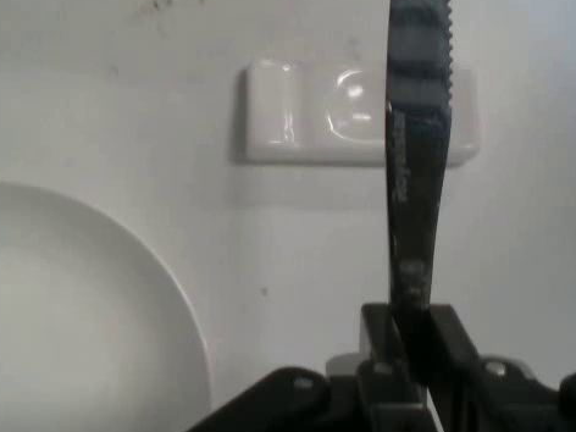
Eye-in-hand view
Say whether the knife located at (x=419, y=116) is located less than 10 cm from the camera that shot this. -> no
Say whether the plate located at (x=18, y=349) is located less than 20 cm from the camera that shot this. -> no
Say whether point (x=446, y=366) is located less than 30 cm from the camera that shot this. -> yes
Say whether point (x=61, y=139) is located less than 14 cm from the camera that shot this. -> no
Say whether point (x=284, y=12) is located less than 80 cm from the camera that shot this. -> yes
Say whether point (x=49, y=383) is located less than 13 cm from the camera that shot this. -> no
